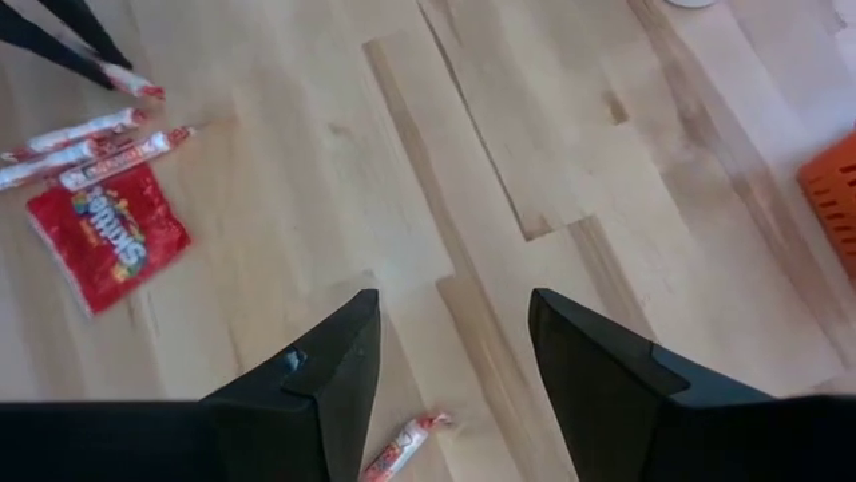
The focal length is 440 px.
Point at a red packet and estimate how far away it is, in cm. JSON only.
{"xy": [109, 226], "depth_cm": 25.4}
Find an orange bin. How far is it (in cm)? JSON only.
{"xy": [827, 174], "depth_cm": 22.5}
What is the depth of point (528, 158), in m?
0.257
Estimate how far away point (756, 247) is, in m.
0.242
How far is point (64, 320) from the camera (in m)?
0.253
